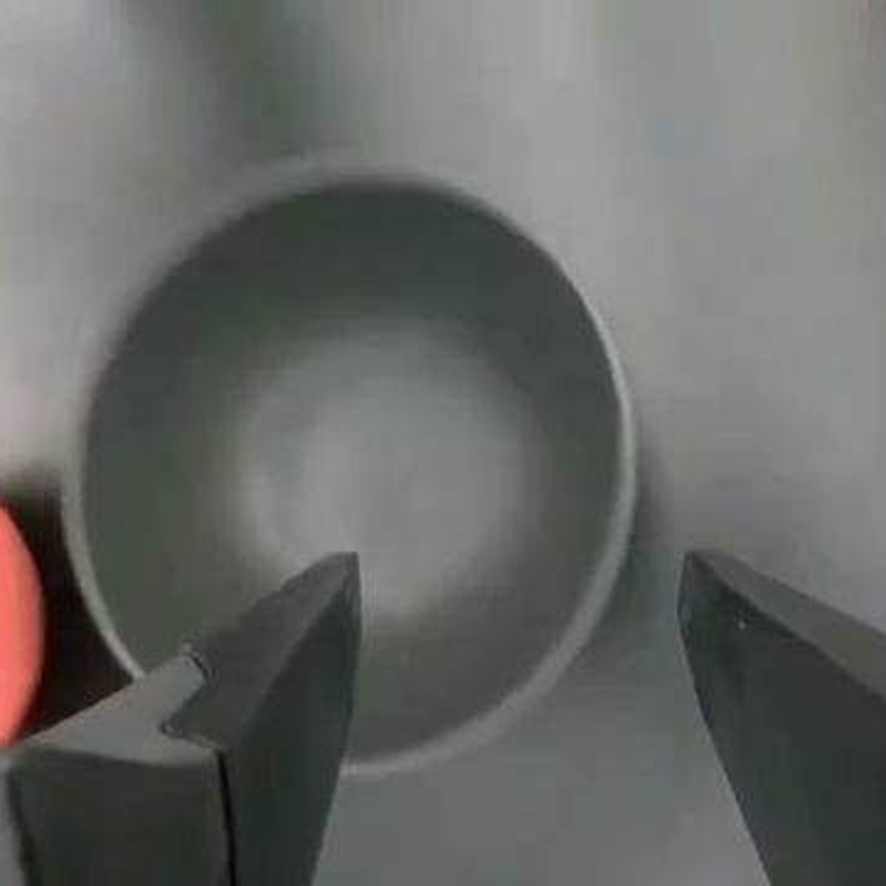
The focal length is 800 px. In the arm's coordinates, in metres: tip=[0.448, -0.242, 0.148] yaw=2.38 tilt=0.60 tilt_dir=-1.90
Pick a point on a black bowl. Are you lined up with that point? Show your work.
Black bowl: at (365, 515)
Going straight down, the gripper lands at: (604, 591)
Gap right in the image ≈ -0.076 m
Gap up in the image ≈ 0.025 m
Image right, in the arm's axes = (cos(yaw), sin(yaw)) = (cos(2.38), sin(2.38)) = (-0.724, 0.690)
Image up, in the arm's axes = (-sin(yaw), cos(yaw)) = (-0.690, -0.724)
Move = gap right × image right + gap up × image up = -0.076 × (-0.724, 0.690) + 0.025 × (-0.690, -0.724) = (0.038, -0.071) m
New position = tip + move = (0.448, -0.242) + (0.038, -0.071) = (0.486, -0.313) m
Length of the move = √(0.038² + (-0.071)²) = 0.081 m
Lined up (within 0.02 m)? 0.081 ≥ 0.02, so no
